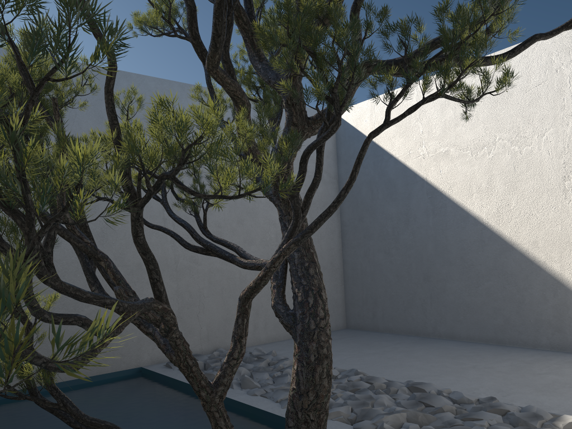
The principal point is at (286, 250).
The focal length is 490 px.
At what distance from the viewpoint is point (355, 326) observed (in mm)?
6138

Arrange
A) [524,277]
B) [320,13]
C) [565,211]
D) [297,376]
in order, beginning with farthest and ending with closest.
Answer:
1. [524,277]
2. [565,211]
3. [297,376]
4. [320,13]

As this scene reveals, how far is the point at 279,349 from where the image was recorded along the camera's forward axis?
5.05 m

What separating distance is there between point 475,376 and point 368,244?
101 inches

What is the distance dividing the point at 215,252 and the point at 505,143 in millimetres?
3463

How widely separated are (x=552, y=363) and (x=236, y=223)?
126 inches

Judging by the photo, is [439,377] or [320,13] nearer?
[320,13]

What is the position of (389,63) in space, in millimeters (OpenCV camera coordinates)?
(358, -646, 1706)

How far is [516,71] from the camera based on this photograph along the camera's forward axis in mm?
4479

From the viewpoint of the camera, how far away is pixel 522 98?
4448 millimetres

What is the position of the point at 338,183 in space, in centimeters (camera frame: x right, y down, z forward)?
(67, -85, 628)

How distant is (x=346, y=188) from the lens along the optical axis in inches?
57.4

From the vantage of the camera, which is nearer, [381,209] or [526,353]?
[526,353]

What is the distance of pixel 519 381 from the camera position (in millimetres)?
3396

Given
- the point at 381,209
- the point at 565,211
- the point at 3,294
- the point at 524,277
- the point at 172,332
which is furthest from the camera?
the point at 381,209

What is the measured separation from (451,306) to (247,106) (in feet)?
13.0

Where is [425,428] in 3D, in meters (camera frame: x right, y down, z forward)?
(0.72, 0.92, 2.56)

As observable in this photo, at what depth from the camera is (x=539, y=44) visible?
4.32m

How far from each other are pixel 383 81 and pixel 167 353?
43.0 inches

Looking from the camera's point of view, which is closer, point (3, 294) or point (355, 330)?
point (3, 294)

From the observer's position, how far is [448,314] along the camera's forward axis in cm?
511

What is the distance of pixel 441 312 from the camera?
5.18 m

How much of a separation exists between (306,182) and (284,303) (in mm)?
4070
